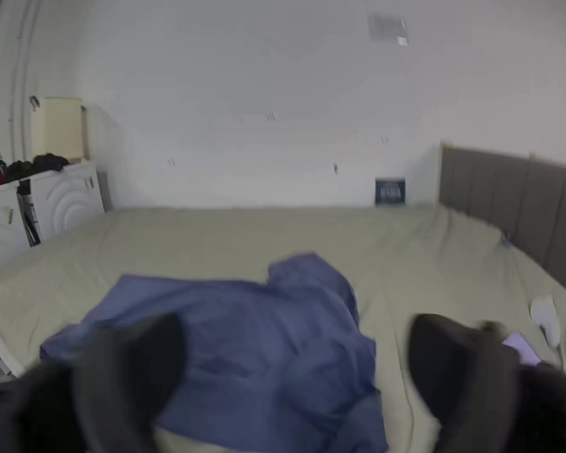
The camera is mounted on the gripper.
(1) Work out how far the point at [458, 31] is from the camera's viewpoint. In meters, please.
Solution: about 0.82m
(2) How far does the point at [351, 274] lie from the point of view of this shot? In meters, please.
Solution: about 0.60m
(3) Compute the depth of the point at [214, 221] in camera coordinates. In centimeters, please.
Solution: about 107cm
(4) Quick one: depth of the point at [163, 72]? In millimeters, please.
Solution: about 1160mm
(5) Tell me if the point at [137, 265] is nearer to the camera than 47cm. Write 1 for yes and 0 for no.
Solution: 0
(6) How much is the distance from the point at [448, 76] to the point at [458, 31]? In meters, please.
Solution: about 0.35m
